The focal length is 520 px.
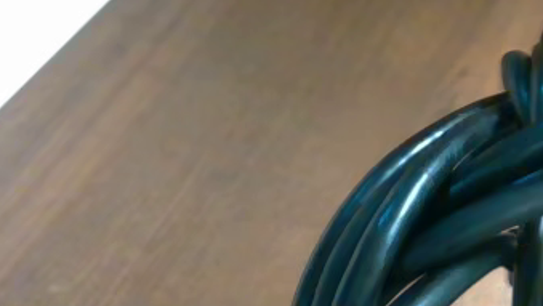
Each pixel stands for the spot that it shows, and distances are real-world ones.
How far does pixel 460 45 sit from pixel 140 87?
1.053 feet

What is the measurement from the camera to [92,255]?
43.2cm

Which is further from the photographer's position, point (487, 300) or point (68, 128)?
point (68, 128)

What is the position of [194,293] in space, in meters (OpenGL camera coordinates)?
(-0.057, -0.106, -0.394)

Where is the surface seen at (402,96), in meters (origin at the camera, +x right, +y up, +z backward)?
(0.121, 0.051, -0.472)

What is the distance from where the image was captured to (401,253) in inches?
3.30

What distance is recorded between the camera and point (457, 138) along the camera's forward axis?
0.088m

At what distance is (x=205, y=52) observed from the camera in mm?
557

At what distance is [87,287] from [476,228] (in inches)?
15.31

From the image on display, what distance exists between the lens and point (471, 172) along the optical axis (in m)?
0.086

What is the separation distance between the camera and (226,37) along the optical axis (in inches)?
22.25

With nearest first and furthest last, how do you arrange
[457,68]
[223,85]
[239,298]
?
[239,298] → [457,68] → [223,85]

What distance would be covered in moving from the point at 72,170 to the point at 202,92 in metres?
0.139

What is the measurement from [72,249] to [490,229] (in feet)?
1.361

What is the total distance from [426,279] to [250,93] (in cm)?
43.7

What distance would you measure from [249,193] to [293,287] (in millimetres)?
94

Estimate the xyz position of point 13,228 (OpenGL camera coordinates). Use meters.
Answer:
(-0.218, -0.065, -0.463)

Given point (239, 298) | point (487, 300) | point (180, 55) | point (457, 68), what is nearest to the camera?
point (487, 300)

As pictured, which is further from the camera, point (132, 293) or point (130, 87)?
point (130, 87)

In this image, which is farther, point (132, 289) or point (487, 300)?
point (132, 289)

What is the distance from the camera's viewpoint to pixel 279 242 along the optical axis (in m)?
0.406

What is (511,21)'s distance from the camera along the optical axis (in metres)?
0.505

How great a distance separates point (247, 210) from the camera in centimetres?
42.9
